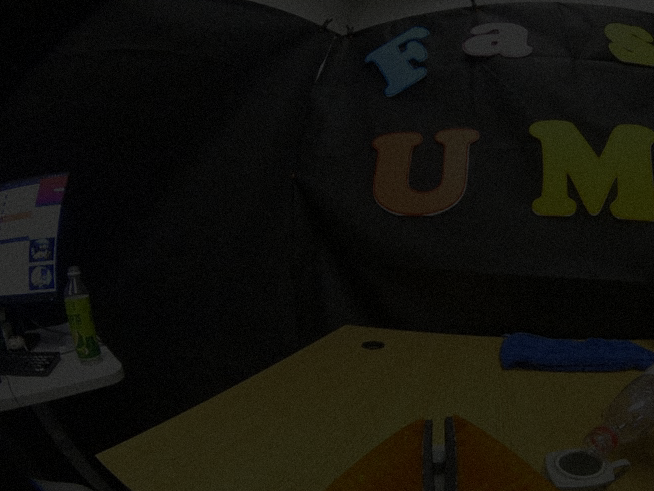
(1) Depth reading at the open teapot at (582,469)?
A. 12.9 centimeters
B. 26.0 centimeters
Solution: A
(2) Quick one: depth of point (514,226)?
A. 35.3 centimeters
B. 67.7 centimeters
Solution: B
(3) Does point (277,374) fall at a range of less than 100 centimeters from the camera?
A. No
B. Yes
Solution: B
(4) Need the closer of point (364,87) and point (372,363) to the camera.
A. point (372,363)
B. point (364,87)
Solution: A
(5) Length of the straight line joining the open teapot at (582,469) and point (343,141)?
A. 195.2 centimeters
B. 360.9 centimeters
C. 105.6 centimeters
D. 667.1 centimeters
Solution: C
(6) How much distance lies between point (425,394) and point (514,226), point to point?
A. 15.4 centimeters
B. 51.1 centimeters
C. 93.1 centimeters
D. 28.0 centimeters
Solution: B
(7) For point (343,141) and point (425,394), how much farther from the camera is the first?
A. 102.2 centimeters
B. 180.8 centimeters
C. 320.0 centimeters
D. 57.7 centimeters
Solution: D
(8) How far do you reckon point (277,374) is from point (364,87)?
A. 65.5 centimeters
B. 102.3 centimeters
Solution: B
